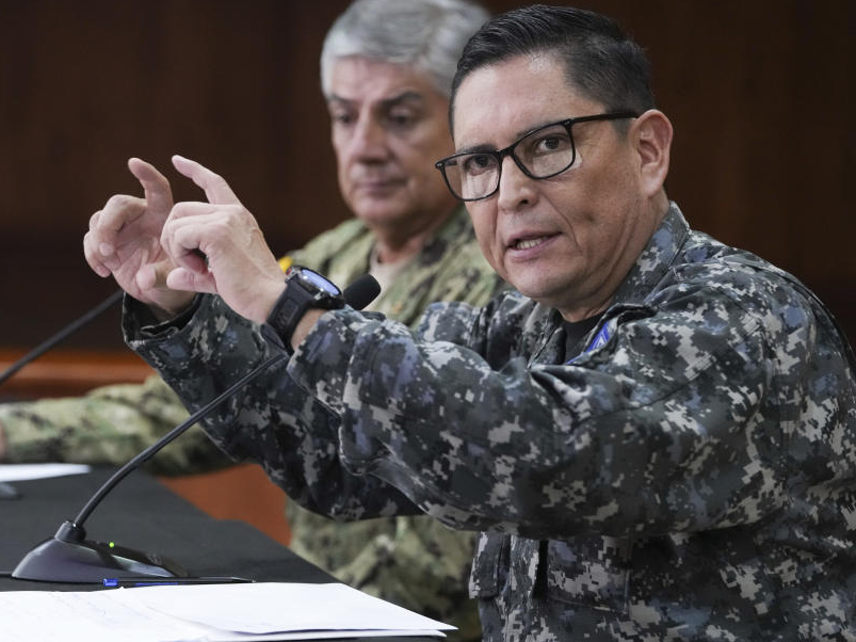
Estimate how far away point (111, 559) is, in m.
4.214
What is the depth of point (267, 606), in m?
4.115
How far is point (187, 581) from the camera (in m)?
4.203
